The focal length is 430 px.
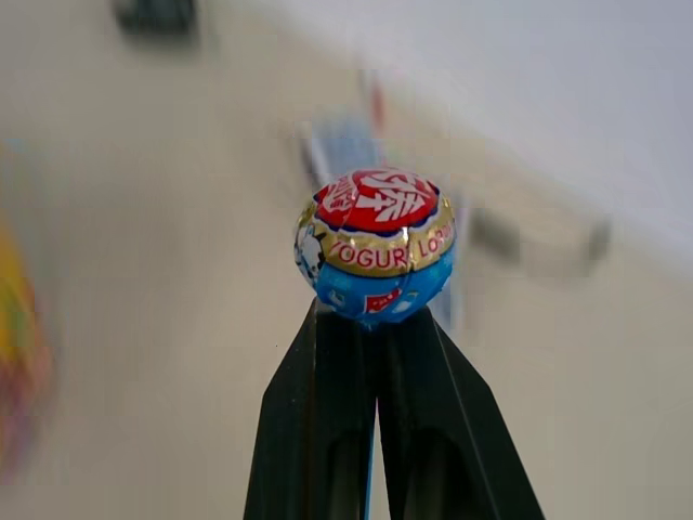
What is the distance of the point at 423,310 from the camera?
7.8 centimetres

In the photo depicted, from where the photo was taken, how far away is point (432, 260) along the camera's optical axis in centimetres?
6.9

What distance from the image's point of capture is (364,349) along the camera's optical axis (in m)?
0.072

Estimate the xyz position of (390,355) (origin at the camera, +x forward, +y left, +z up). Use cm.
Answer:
(6.9, -0.9, -1.6)

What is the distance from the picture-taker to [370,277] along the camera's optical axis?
0.221 feet

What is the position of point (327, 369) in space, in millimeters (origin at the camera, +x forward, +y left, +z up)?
(66, 1, -17)

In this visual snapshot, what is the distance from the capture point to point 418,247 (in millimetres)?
68

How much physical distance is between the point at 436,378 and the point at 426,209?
2.7 cm

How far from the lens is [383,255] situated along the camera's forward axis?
67 mm

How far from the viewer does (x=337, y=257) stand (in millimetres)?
69

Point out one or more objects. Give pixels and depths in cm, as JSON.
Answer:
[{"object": "blue-red lollipop", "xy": [375, 245], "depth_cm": 6.7}]

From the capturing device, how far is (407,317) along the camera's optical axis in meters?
0.075

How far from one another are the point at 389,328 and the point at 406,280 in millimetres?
10
